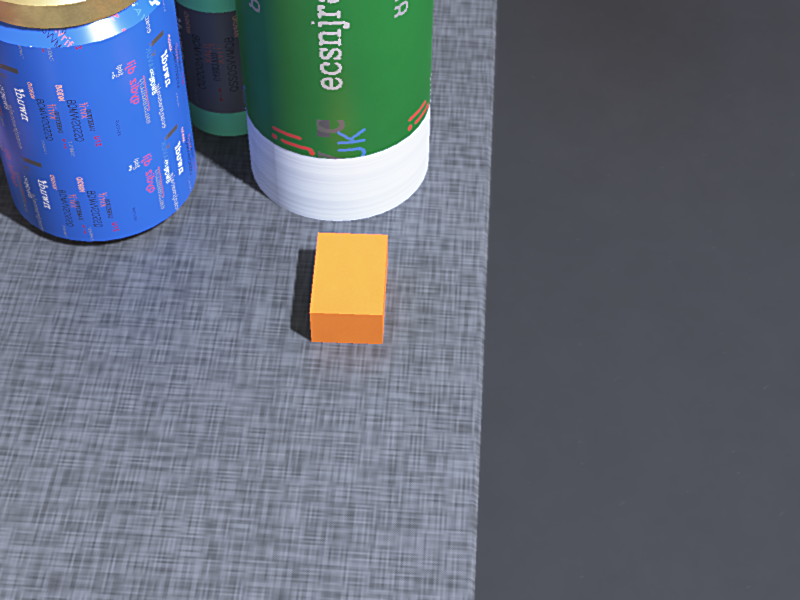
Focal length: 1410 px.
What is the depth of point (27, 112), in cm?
59.9
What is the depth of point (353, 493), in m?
0.571
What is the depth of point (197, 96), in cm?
69.8
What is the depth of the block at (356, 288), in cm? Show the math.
Actual size ≈ 3.2 cm
Opposite edges: (312, 286), (385, 290)
Size in the image = sqrt((385 - 312)^2 + (290 - 286)^2) = 73 px
Depth = focal length * actual size / size in the image = 1410 * 3.2 / 73 = 61.8 cm
